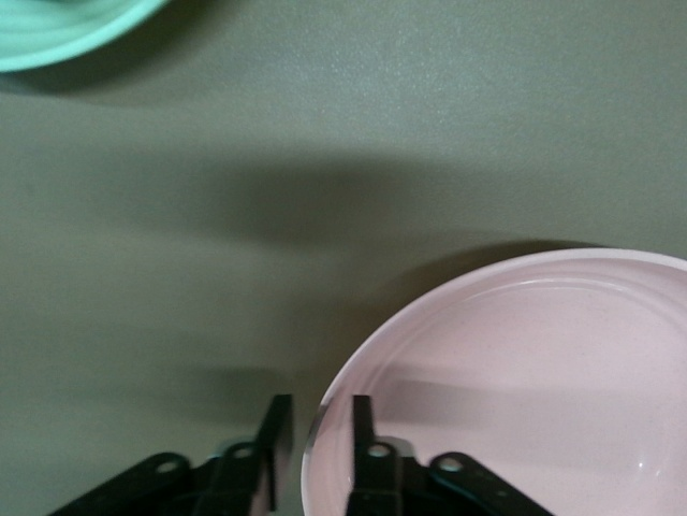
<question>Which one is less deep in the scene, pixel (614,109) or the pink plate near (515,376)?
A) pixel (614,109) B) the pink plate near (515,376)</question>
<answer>A</answer>
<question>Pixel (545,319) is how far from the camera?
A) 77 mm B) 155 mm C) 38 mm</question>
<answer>B</answer>
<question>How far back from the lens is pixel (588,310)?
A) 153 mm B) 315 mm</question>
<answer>A</answer>
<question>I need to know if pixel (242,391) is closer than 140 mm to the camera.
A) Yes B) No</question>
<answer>B</answer>
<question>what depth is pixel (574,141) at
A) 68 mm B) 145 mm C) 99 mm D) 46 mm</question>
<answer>B</answer>
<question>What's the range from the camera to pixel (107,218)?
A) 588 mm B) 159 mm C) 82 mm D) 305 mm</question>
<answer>B</answer>
